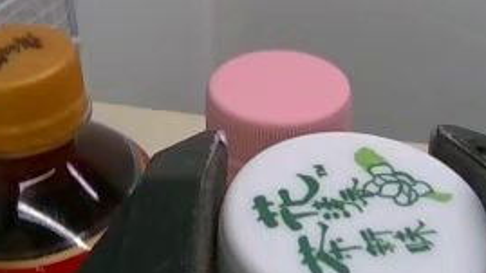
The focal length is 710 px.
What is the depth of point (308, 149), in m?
0.090
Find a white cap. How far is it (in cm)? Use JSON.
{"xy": [358, 252], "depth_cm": 7.4}
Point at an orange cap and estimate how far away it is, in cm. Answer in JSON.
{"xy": [11, 80], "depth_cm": 15.0}
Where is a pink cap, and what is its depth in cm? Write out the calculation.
Position in the image: (270, 98)
Opposite edges: (206, 125), (341, 74)
Apparent size = √((341 - 206)² + (125 - 74)²) = 144 px
Physical size ≈ 2.9 cm
Depth = focal length · physical size / apparent size = 710 · 2.9 / 144 = 14.3 cm
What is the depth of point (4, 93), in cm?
14.9
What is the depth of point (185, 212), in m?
0.070
